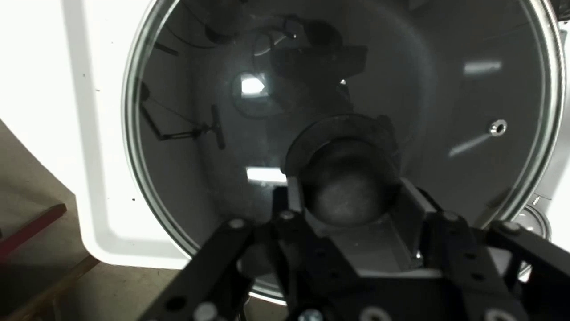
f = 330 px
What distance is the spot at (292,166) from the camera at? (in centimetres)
17.3 cm
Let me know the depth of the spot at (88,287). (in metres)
1.342 m
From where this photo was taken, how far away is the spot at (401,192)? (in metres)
0.156 m
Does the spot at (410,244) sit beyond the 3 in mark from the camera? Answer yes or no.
yes
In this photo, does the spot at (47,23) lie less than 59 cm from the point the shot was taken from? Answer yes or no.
yes
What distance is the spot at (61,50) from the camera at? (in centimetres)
27.3 cm
